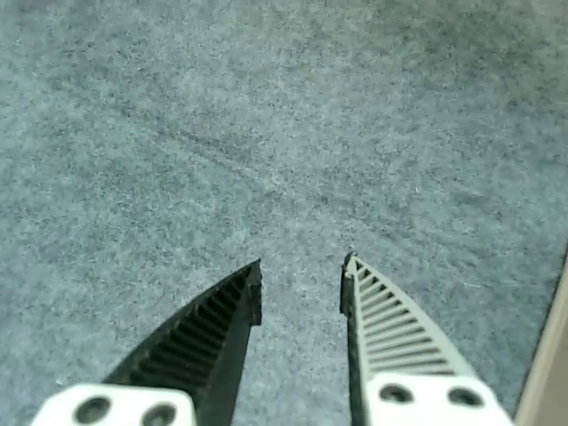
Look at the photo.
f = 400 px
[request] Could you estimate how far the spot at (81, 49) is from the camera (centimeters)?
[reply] 20.1cm.
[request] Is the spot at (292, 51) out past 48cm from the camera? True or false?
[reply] False.
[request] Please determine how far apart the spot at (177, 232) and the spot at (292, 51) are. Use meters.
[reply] 0.108m.
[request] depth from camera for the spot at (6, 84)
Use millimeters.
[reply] 195mm.
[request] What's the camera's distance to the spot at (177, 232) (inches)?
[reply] 7.2in.
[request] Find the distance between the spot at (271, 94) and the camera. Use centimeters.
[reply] 20.0cm.
